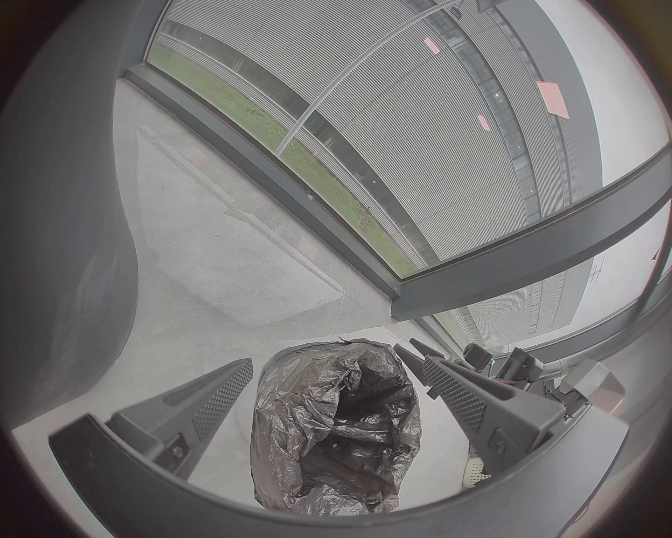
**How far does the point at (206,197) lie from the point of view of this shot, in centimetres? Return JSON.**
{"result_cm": 33.9}

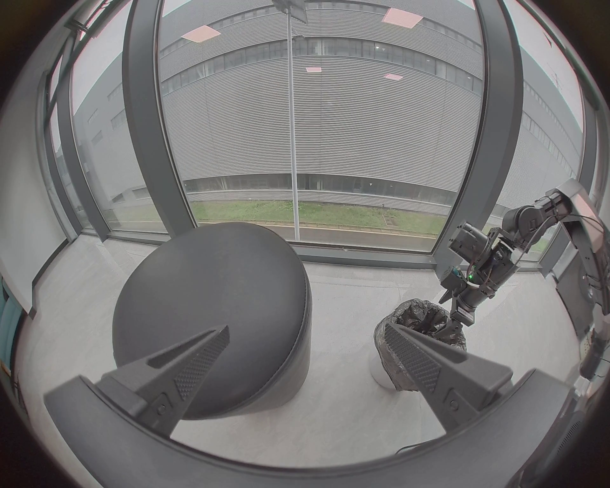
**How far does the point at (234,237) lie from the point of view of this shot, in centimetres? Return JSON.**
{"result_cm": 24.9}

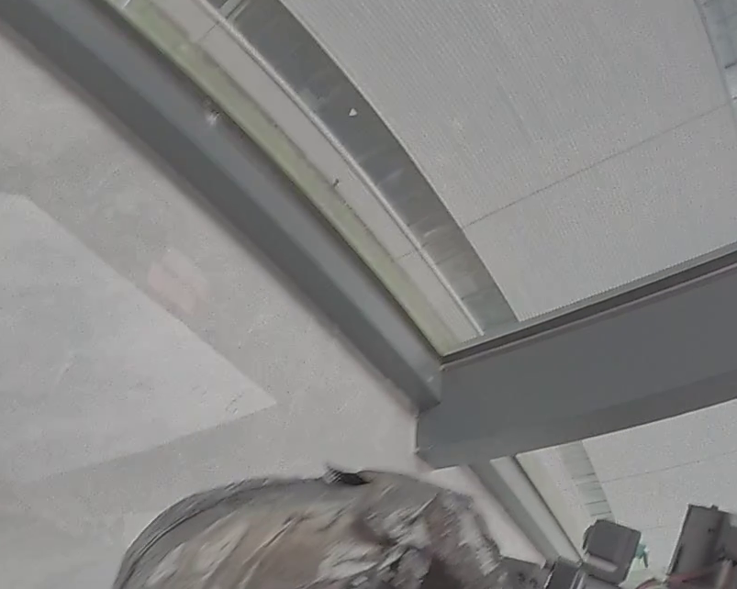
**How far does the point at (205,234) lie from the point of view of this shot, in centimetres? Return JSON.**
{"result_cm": 48.2}

